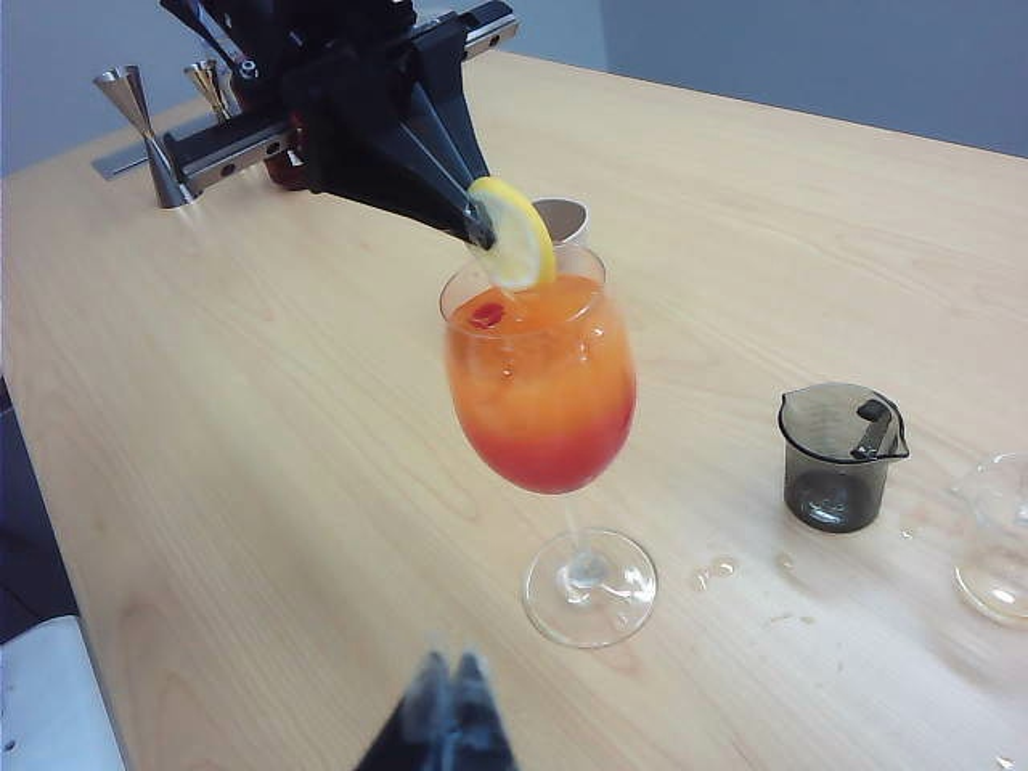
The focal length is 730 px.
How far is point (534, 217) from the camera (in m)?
0.279
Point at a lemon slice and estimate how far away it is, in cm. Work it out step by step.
Location: (519, 264)
Opposite edges: (484, 178), (528, 286)
Span in the image = sqrt((528 - 484)^2 + (286 - 178)^2) = 117 px
Physical span ≈ 4.6 cm
Depth = focal length * physical span / span in the image = 730 * 4.6 / 117 = 28.7 cm
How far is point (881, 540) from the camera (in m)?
0.391
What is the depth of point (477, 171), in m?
0.297
